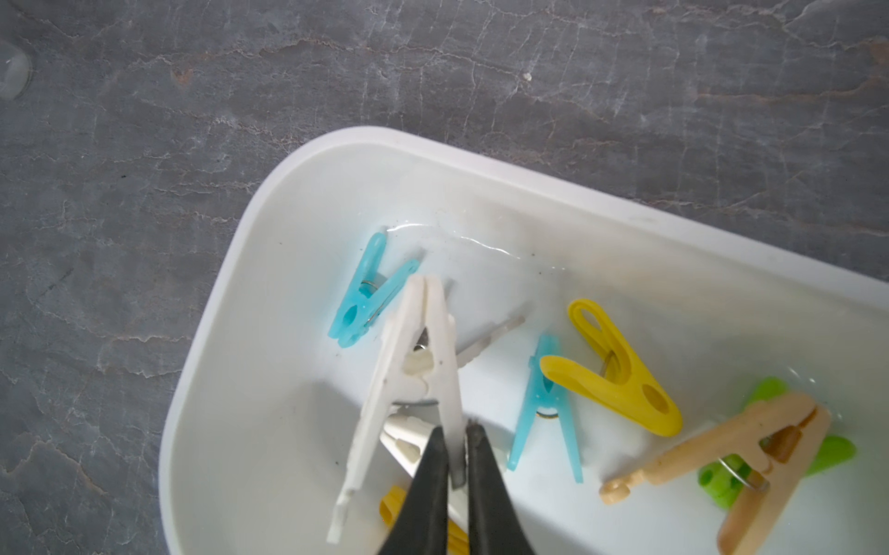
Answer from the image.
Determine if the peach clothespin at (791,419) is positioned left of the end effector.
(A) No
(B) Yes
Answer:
(A)
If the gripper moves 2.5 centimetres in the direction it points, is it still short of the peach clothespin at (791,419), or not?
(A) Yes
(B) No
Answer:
(B)
